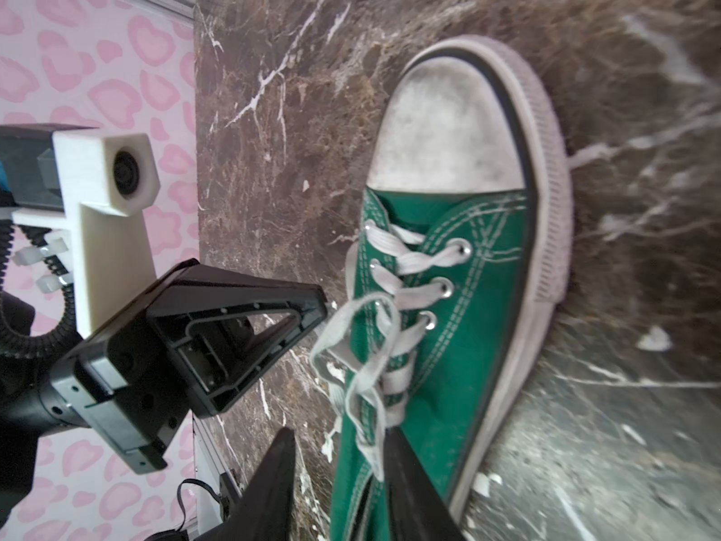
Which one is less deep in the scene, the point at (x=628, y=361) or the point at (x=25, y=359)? point at (x=628, y=361)
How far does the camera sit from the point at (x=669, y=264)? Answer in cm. 10.6
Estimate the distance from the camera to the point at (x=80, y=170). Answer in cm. 11.3
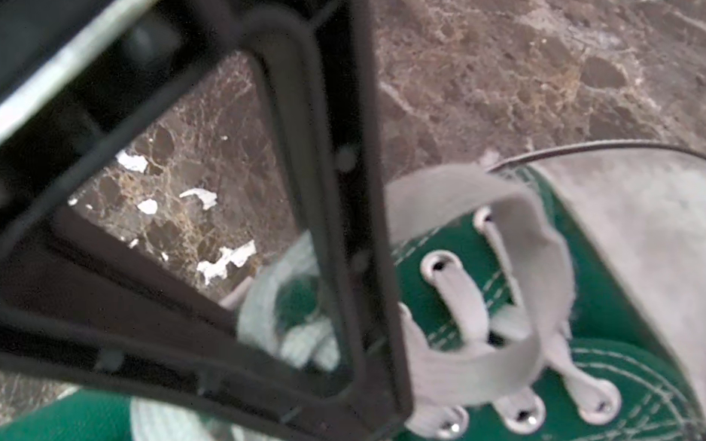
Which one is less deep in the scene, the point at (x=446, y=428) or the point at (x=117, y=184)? point at (x=446, y=428)
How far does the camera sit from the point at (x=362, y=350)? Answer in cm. 7.5
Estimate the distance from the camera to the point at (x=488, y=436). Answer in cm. 11.9
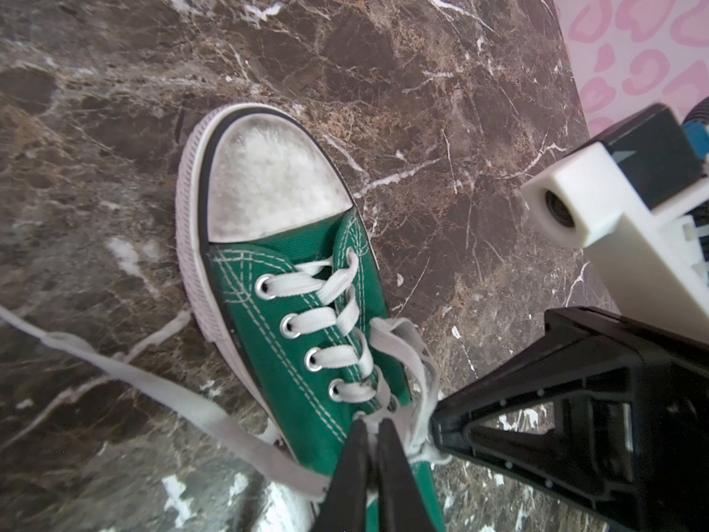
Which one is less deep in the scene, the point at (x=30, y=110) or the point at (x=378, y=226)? point at (x=30, y=110)
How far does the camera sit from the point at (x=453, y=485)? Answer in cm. 21.3
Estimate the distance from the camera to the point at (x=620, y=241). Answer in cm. 10.7
